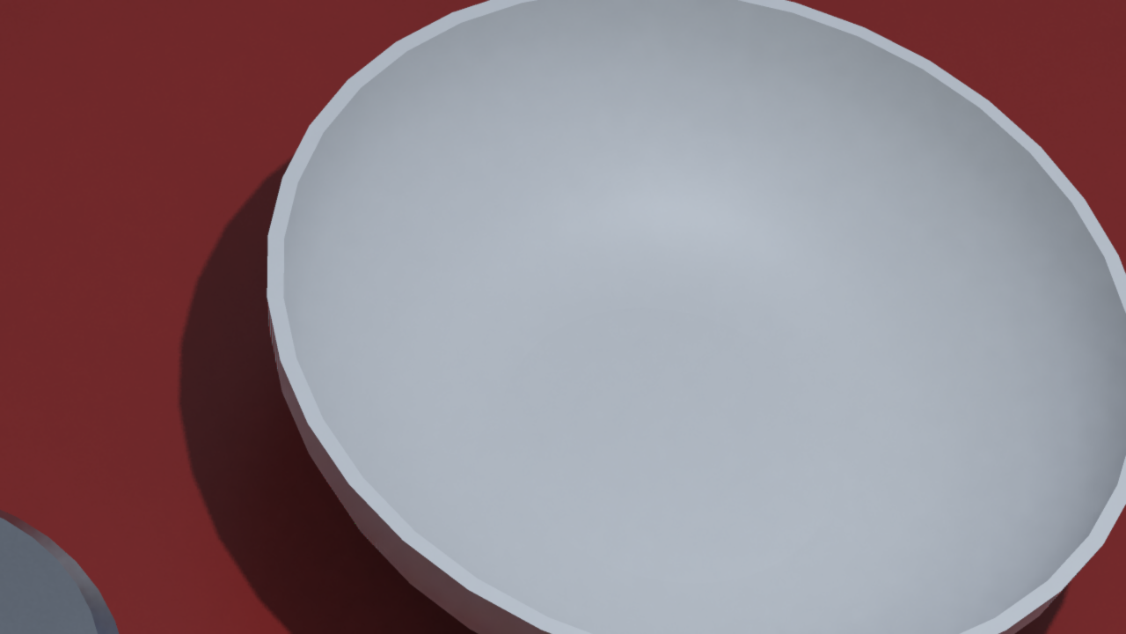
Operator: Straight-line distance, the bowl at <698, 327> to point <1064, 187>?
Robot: 77 millimetres.
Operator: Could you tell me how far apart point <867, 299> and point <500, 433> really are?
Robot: 83 millimetres.
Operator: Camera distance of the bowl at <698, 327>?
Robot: 759 millimetres.
